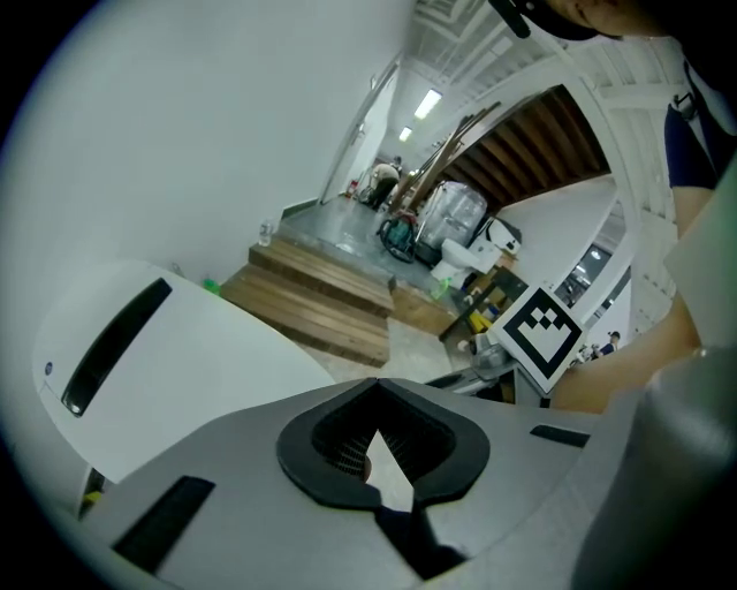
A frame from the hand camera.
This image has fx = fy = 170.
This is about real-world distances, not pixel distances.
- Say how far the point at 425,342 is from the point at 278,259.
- 50.3 inches
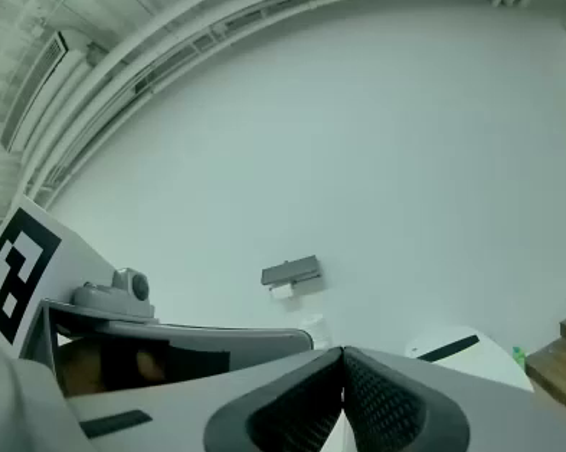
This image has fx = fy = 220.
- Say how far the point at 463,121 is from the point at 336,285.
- 43.9 inches
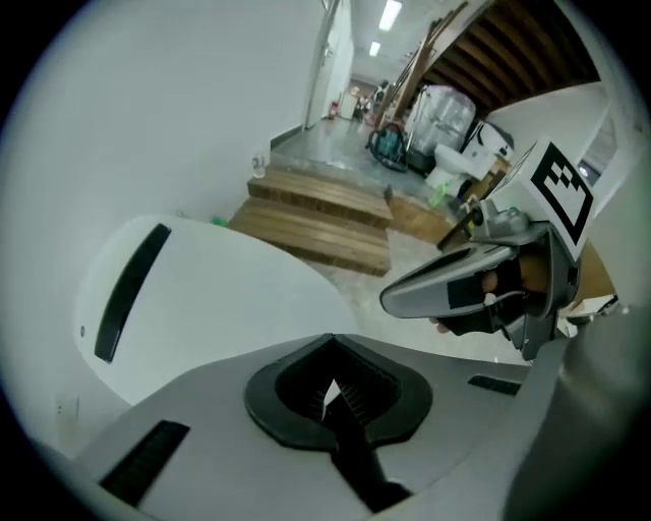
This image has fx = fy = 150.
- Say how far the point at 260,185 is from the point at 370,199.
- 30.2 inches
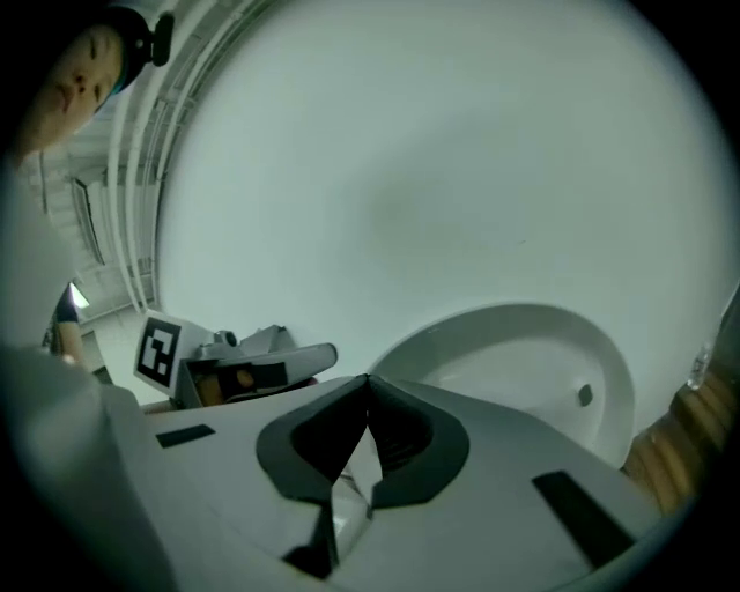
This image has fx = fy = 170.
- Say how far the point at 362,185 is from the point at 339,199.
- 2.2 inches
